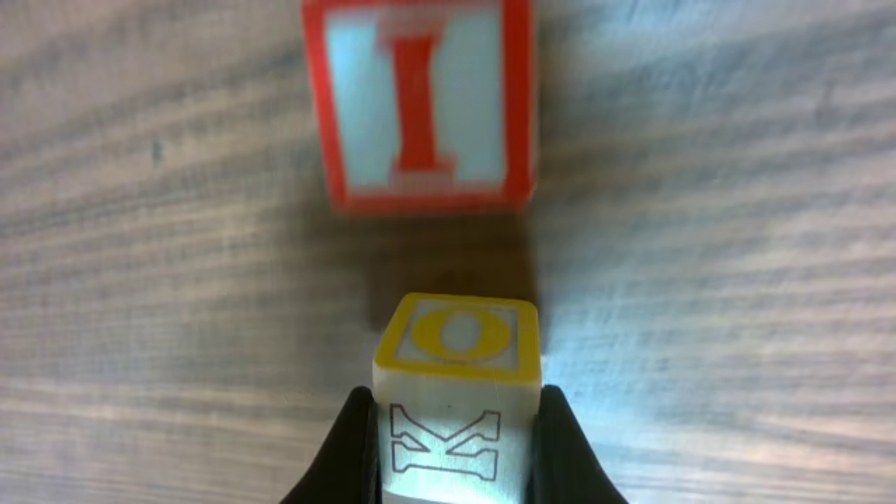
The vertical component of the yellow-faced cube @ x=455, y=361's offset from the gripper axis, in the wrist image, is 2 centimetres up.
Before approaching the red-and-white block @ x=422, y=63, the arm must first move 0 centimetres to the left and 7 centimetres up.
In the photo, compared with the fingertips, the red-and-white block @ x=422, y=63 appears higher.
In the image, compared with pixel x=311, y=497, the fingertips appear higher.
